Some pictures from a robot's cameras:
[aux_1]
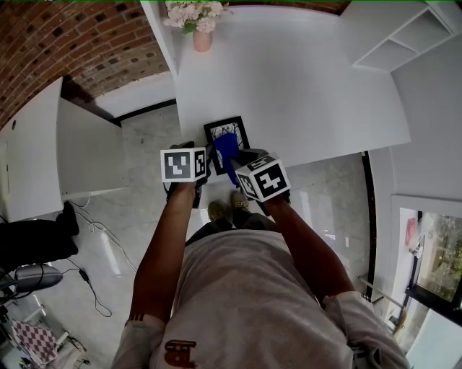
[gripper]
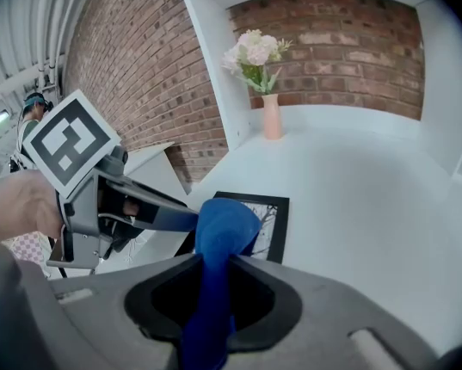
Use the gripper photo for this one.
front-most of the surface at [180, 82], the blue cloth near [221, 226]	The blue cloth near [221, 226].
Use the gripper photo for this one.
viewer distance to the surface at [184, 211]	13.2 cm.
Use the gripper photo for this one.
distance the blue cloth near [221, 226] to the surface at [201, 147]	77.3 cm.
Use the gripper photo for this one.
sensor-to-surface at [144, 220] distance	10.2 cm.
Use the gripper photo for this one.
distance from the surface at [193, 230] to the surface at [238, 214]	6.7 cm.
